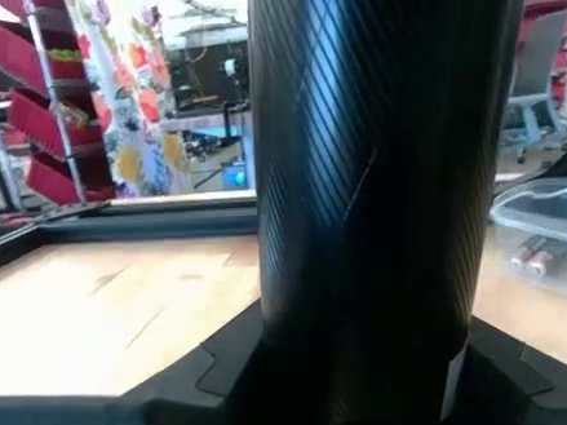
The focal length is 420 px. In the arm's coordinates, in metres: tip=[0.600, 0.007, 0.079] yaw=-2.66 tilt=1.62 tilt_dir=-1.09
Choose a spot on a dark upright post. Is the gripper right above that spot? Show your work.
Dark upright post: at (379, 194)
Going straight down, the gripper lands: below the image
Error right in the image ≈ 0.003 m
Error up in the image ≈ -0.040 m, ignoring height (the point only appears above the landing spot because of the viewpoint)
Image right, in the arm's axes = (cos(yaw), sin(yaw)) = (cos(-2.66), sin(-2.66)) = (-0.886, -0.463)
Image up, in the arm's axes = (-sin(yaw), cos(yaw)) = (0.463, -0.886)
Move = error right * image right + error up * image up = 0.003 * (-0.886, -0.463) + (-0.040) * (0.463, -0.886) = (-0.021, 0.034) m
Target = tip + move = (0.600, 0.007) + (-0.021, 0.034) = (0.579, 0.041) m
Length of the move = sqrt((-0.021)^2 + 0.034^2) = 0.040 m
Lined up (within 0.02 m)? 0.040 >= 0.02, so no
